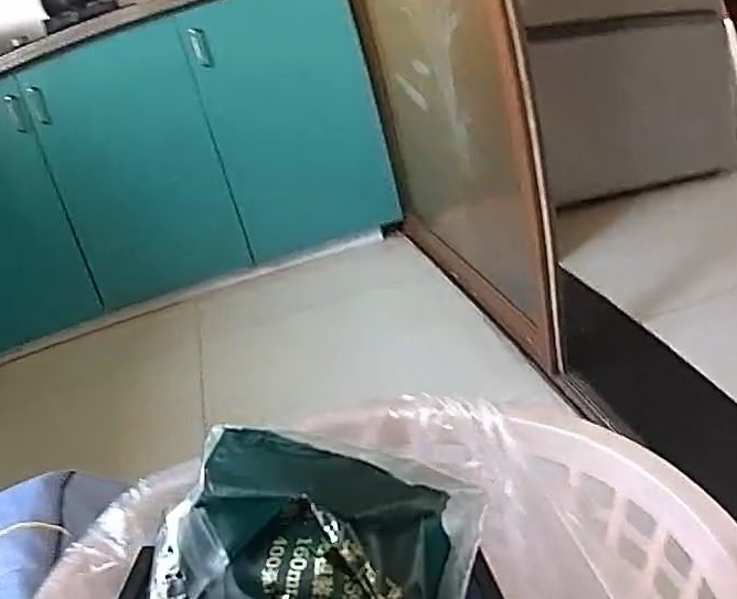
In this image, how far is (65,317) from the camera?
1731 millimetres

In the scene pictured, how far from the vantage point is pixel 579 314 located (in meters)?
1.32

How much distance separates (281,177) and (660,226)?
3.273 feet

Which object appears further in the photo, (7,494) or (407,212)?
(407,212)

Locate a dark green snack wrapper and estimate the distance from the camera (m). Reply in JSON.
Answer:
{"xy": [314, 591], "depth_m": 0.091}

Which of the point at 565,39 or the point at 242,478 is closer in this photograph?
the point at 242,478

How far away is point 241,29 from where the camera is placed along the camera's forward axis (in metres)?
1.59

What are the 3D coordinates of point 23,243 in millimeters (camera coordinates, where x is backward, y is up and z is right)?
(-1629, 171, -903)

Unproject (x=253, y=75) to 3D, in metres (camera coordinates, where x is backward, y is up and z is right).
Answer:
(-1.644, 0.575, -0.282)

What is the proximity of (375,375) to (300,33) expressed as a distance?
0.91 m

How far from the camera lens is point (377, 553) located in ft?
0.31

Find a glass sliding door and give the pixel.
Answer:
(436, 95)

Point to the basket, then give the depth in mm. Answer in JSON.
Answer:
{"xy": [690, 558], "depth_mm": 222}

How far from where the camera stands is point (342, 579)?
0.09m

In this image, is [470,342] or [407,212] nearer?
[470,342]

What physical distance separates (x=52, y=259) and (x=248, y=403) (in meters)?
0.78

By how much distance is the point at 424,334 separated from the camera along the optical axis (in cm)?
140.1

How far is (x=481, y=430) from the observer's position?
0.978ft

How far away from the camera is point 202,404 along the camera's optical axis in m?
1.33

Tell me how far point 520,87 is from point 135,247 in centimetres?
115.7
